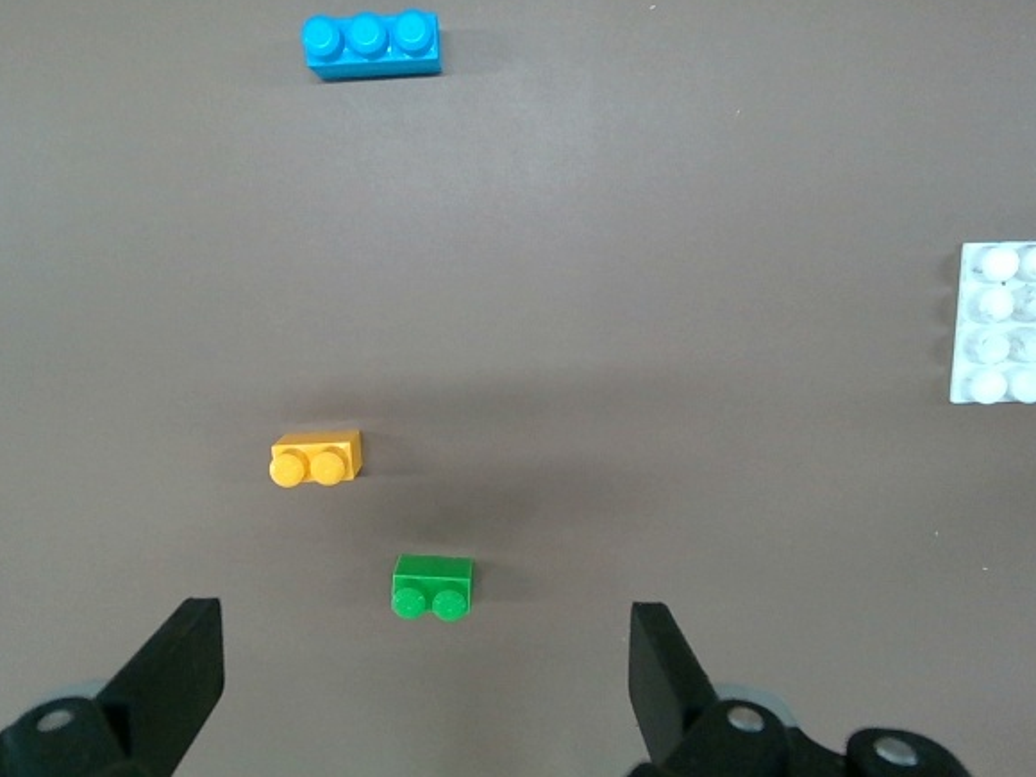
Which way, up or down in the image, would the green two-stud brick at [434, 584] have to slide to end up at the yellow block at [308, 456]?
=> up
Is the green two-stud brick at [434, 584] less than 2 cm wide? Reply YES or NO.
=> NO
